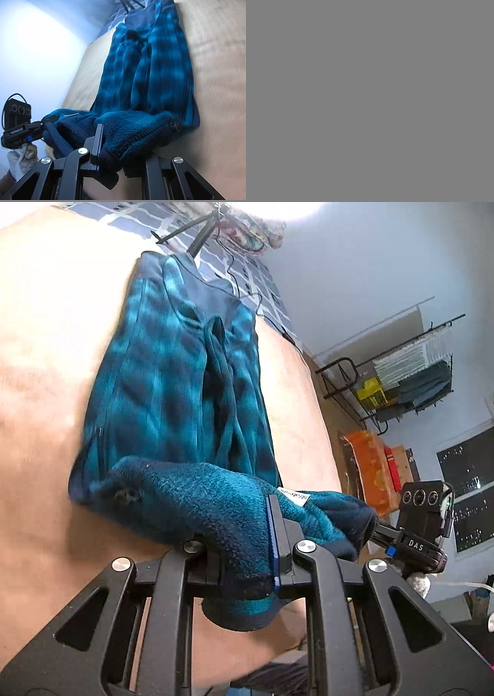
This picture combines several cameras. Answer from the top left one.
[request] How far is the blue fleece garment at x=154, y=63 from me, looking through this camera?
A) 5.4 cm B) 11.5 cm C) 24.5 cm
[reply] C)
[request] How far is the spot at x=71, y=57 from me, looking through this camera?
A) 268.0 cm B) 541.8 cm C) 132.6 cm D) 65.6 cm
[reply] D)
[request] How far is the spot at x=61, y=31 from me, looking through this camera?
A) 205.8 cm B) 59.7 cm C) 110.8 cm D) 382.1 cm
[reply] B)
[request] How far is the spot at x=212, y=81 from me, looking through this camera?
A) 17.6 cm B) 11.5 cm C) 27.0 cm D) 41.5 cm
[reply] A)
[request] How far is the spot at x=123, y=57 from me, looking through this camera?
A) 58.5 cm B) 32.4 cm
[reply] B)
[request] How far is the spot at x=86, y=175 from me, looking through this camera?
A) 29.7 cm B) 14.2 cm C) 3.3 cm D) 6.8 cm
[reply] D)
